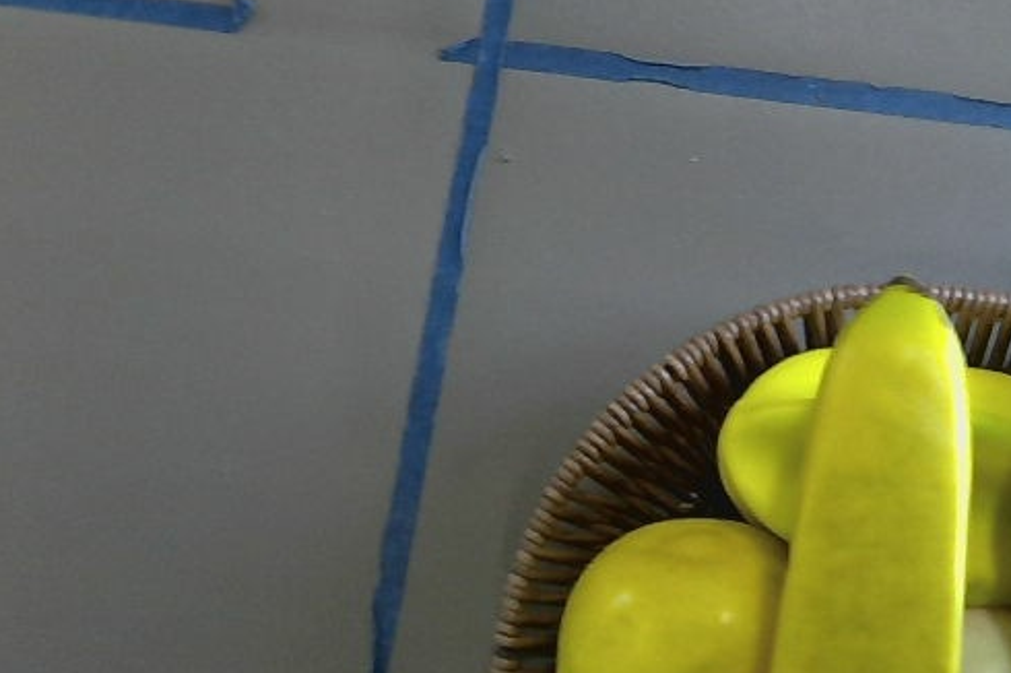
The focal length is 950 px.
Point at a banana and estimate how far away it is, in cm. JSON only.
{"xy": [865, 651], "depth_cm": 19.8}
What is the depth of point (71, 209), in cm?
33.4
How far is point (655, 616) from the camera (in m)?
0.23
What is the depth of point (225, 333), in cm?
32.7
